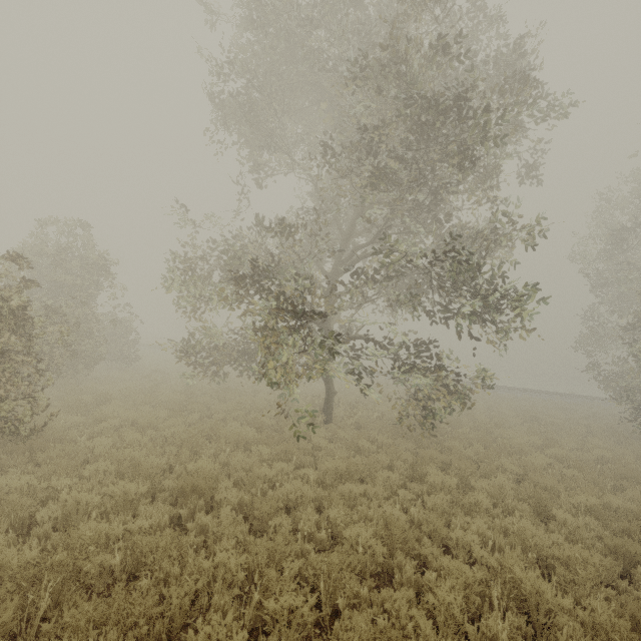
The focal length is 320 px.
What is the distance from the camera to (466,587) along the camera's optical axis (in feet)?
15.2

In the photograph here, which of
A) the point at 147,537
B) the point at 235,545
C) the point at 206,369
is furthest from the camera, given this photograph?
the point at 206,369

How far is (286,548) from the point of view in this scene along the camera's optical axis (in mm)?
4957

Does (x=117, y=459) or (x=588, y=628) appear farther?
(x=117, y=459)

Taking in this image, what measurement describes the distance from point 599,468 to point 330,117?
1427 cm

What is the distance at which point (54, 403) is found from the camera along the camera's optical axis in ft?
37.1

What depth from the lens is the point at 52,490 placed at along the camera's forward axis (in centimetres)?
607

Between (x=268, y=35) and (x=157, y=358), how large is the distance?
23.4 meters

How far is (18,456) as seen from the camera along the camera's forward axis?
7129 millimetres

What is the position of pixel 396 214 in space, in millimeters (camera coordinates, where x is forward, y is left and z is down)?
(9398, -2217, -3099)

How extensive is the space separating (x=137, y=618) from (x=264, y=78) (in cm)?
1298

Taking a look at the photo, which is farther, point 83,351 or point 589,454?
point 83,351

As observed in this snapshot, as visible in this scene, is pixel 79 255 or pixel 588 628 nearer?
pixel 588 628

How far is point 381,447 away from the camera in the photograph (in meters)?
10.1

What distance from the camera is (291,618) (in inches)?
145

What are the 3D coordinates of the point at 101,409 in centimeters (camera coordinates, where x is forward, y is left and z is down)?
(1080, 738, 299)

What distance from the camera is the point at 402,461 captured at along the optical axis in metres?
9.41

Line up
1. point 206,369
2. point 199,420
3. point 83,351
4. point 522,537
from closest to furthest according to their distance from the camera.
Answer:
point 522,537 < point 199,420 < point 206,369 < point 83,351

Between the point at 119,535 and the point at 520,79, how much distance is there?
12754 mm

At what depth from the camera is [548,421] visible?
16969 millimetres

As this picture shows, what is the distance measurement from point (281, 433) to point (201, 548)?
6047 mm

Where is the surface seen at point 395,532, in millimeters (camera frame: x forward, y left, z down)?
(5414, -1260, 3578)
